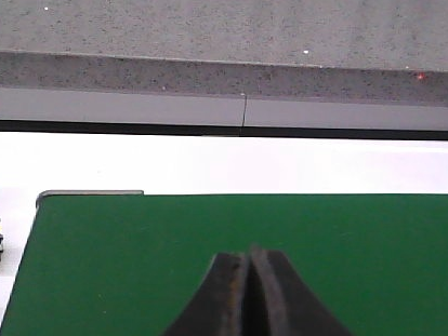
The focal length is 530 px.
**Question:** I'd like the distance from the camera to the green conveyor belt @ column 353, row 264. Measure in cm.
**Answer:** Measured from the camera, the green conveyor belt @ column 353, row 264 is 37.3 cm away.

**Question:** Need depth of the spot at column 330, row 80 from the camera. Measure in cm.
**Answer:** The range from the camera to the spot at column 330, row 80 is 56.6 cm.

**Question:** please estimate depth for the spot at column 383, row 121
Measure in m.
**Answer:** The spot at column 383, row 121 is at a depth of 0.617 m.

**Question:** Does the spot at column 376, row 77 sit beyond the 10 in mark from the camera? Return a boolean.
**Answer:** true

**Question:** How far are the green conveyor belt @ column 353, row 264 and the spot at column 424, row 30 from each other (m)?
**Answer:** The Euclidean distance from the green conveyor belt @ column 353, row 264 to the spot at column 424, row 30 measures 0.397 m.

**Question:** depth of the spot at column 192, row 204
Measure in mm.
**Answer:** In this image, the depth of the spot at column 192, row 204 is roughly 412 mm.

